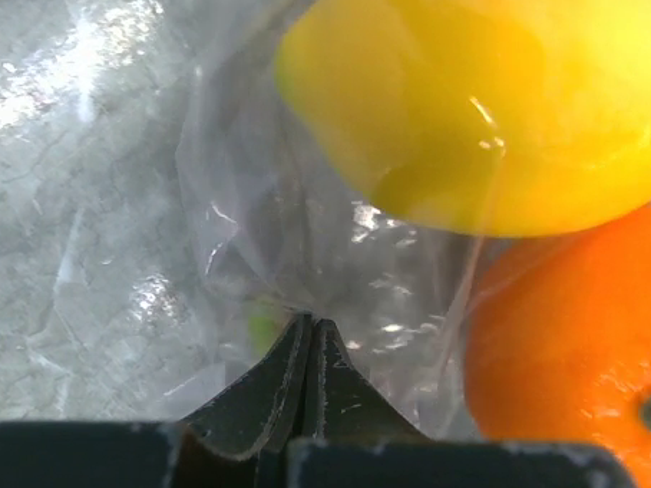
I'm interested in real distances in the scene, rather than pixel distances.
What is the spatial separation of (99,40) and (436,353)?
128mm

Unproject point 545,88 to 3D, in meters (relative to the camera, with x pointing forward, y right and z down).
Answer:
(0.097, 0.038, -0.027)

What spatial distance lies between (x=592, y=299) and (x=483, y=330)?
30 millimetres

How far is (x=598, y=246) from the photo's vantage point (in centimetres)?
12.6

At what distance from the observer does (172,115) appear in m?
0.141

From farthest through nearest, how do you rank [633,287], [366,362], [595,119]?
[366,362]
[633,287]
[595,119]

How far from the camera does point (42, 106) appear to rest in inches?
5.34

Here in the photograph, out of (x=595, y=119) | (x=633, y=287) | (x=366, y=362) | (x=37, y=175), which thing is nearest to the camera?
(x=595, y=119)

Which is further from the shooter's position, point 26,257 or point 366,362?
point 366,362

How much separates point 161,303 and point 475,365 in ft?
0.288

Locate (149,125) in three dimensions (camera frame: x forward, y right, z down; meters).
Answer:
(0.141, -0.044, -0.029)

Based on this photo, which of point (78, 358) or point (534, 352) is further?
point (78, 358)

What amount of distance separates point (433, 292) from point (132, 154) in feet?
0.306

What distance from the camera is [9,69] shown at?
132 millimetres

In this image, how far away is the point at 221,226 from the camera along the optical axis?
154mm

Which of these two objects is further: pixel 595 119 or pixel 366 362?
pixel 366 362

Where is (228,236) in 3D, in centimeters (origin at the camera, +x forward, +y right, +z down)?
(15.5, -2.6, -0.2)

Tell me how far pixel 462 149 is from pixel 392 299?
74 millimetres

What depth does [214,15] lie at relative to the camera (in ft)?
0.443

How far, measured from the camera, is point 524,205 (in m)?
0.107

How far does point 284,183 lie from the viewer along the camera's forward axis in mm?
152

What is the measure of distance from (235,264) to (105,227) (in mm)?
36

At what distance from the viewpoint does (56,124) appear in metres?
0.137
